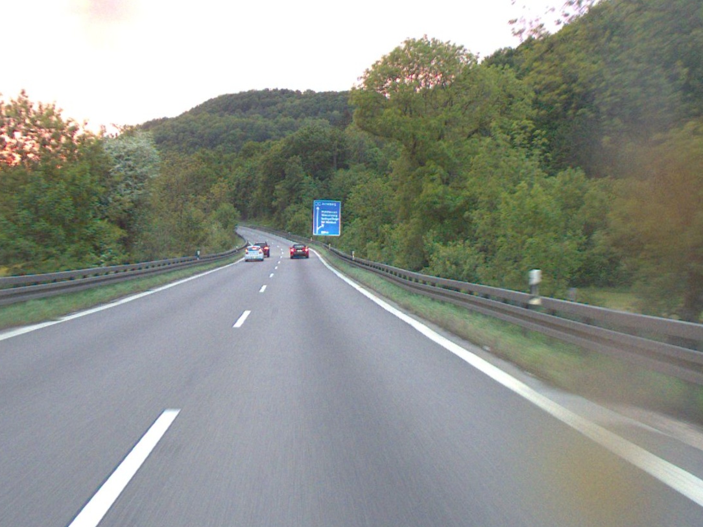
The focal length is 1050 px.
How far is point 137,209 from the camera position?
2369 inches

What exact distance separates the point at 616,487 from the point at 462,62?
242 feet

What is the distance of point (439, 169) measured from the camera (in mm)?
75103

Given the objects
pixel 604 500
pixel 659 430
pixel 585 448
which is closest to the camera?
pixel 604 500

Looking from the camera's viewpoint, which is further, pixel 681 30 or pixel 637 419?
pixel 681 30

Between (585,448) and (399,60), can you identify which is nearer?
(585,448)

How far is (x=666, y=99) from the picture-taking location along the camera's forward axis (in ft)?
127

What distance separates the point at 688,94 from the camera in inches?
1491

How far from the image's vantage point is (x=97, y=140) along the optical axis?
184ft

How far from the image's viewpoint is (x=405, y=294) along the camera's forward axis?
3428 centimetres

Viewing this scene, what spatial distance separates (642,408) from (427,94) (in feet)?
229

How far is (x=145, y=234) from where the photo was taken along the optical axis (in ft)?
224

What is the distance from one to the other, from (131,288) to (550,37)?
18.0 m

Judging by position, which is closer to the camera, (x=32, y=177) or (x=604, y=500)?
(x=604, y=500)

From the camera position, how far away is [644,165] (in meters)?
37.2

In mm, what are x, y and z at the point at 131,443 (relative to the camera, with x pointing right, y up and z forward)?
(-1804, -1403, 8552)

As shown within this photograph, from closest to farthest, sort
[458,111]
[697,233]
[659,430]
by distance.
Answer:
[659,430] < [697,233] < [458,111]

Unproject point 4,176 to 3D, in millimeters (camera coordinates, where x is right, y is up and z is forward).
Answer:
(-18161, 4322, 54214)

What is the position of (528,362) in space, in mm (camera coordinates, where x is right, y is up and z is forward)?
(2537, -1360, 15101)

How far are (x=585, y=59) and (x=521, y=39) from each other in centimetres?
257

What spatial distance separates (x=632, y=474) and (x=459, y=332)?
13551mm

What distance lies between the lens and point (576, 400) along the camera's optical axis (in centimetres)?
1194

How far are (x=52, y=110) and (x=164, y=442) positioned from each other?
164ft
